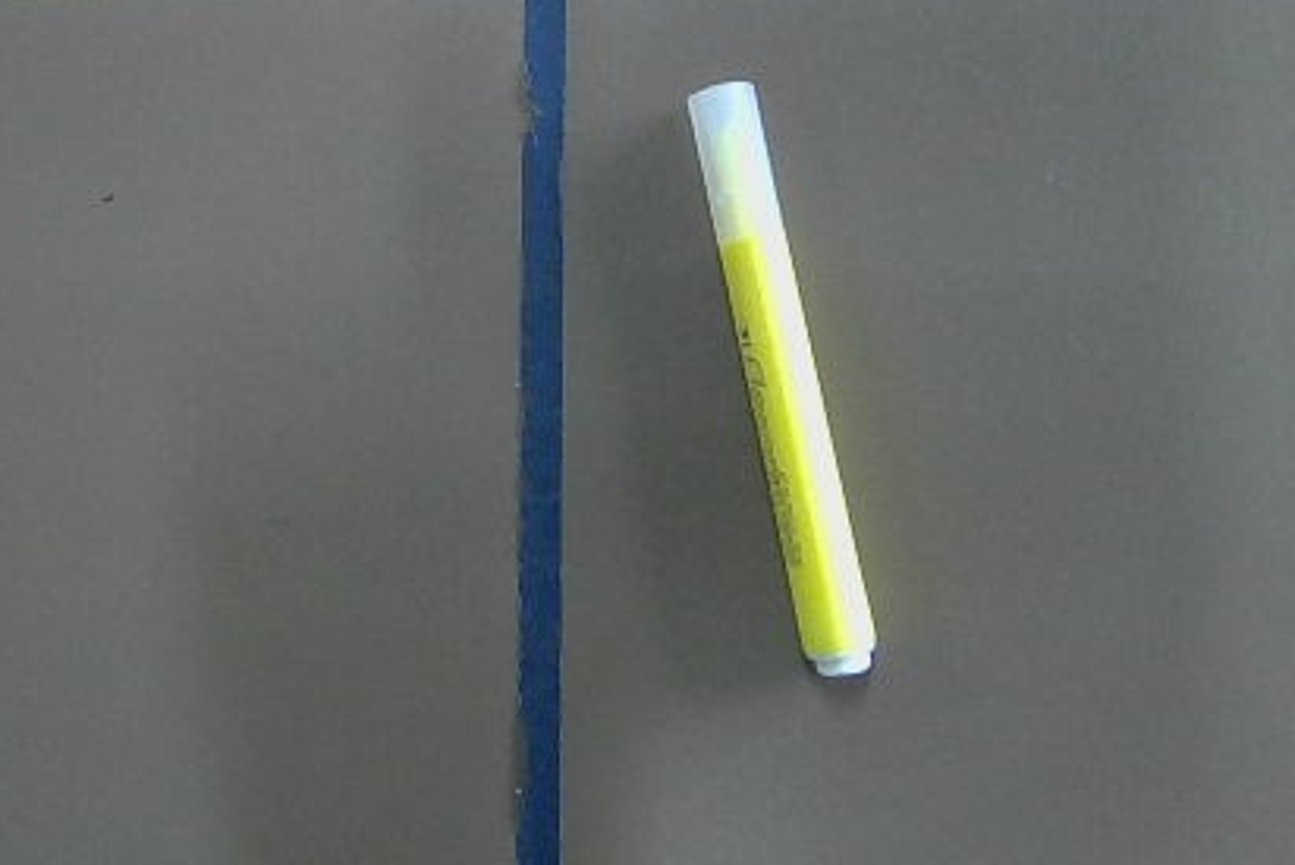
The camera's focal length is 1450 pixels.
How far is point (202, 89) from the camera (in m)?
0.36
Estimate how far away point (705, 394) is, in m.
0.34
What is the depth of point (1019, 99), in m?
0.33
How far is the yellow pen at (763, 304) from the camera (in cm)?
31.9
